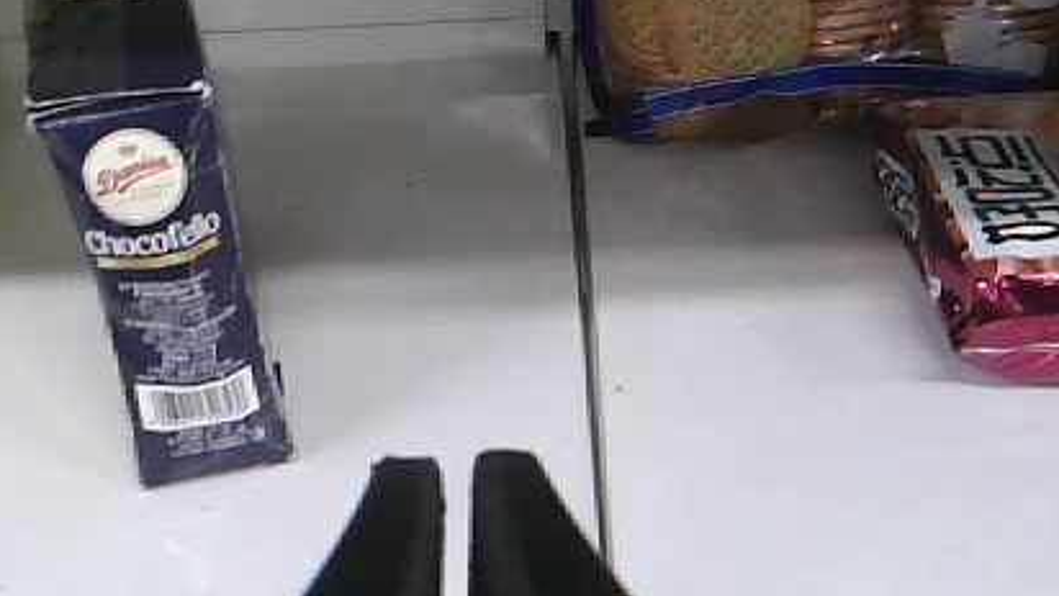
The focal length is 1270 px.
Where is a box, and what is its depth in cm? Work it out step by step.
Pixel: (124, 111)
Edges: (72, 207), (228, 173)
Span in the image = √((228 - 72)² + (207 - 173)²) = 160 px
True span ≈ 3.7 cm
Depth = focal length · true span / span in the image = 1270 · 3.7 / 160 = 29.4 cm
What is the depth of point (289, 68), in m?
0.586
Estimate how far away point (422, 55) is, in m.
0.582
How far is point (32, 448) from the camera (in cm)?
36.9
